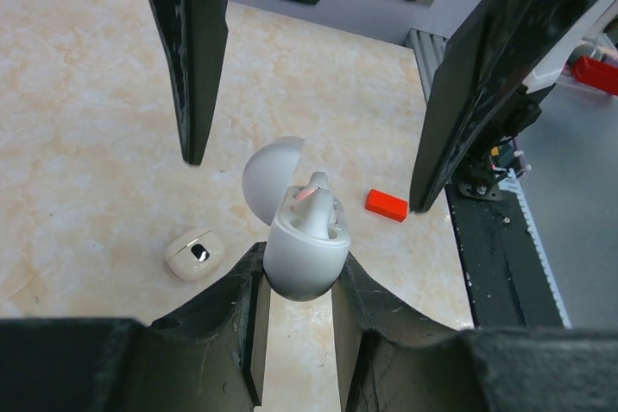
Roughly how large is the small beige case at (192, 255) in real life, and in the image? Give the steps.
Actual size ≈ 5.3 cm
Edges: (172, 269), (219, 237)
Apparent size = √((219 - 172)² + (269 - 237)²) = 57 px
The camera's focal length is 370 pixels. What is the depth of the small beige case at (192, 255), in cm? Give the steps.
Distance = focal length · actual size / apparent size = 370 · 5.3 / 57 = 34.4 cm
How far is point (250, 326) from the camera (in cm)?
8.8
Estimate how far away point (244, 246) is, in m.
0.400
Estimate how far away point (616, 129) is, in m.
0.722
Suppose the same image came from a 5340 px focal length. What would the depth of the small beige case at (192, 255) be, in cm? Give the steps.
Distance = focal length · actual size / apparent size = 5340 · 5.3 / 57 = 496.5 cm
